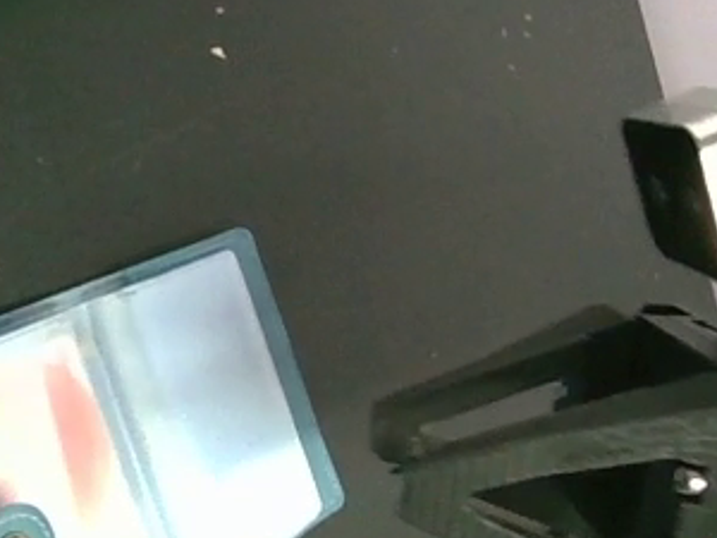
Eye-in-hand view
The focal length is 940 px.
Tell me how far into the scene the spot at (601, 211) sits, measured from the camera.
1) 590 millimeters
2) 1201 millimeters
3) 2446 millimeters
1
In this picture, how far from the camera is the spot at (436, 94)?
1) 307 millimeters
2) 137 millimeters
3) 459 millimeters
4) 205 millimeters
3
Order the spot at (237, 316) and the spot at (417, 75) by distance to the camera: which is closest?
1) the spot at (237, 316)
2) the spot at (417, 75)
1
From where this photo was taken, how far away is the spot at (58, 159)?
1) 271 millimeters
2) 136 millimeters
3) 68 millimeters
4) 34 millimeters
1
